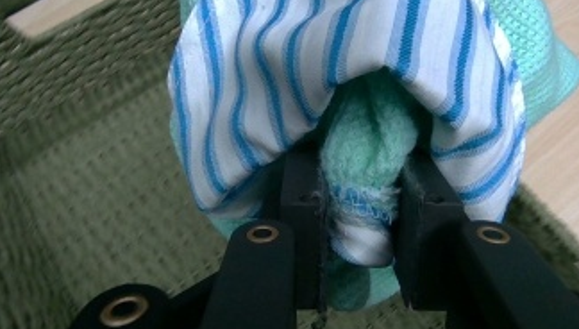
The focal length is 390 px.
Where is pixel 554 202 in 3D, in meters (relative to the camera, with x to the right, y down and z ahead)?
(0.201, 0.029, 0.278)

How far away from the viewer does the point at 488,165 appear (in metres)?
0.08

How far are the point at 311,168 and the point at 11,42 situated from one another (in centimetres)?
28.8

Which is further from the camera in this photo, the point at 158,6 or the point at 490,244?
the point at 158,6

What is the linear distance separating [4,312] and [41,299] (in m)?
0.03

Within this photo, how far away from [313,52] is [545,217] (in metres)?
0.15

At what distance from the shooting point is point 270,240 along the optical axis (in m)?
0.07

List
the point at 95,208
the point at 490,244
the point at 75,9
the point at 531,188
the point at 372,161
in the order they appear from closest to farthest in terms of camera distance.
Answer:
1. the point at 490,244
2. the point at 372,161
3. the point at 531,188
4. the point at 95,208
5. the point at 75,9

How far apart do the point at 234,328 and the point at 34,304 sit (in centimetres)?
26.7

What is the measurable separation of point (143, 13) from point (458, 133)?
0.30 meters

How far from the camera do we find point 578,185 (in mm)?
280

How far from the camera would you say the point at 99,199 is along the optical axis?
0.32 metres

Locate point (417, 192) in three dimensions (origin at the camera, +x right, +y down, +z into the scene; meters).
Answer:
(0.026, 0.006, 0.078)

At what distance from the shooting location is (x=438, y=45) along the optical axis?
0.234 feet

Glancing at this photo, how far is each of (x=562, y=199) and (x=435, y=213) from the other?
0.27 m

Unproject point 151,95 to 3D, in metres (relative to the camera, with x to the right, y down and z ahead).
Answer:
(-0.117, -0.059, 0.339)

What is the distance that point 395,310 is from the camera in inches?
10.48

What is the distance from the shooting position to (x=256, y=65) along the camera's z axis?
8.6cm

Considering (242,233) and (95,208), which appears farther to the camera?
(95,208)

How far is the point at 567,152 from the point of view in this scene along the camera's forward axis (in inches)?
11.33

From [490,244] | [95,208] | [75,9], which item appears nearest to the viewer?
[490,244]

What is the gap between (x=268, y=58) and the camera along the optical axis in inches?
3.28

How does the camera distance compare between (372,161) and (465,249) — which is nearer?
(465,249)
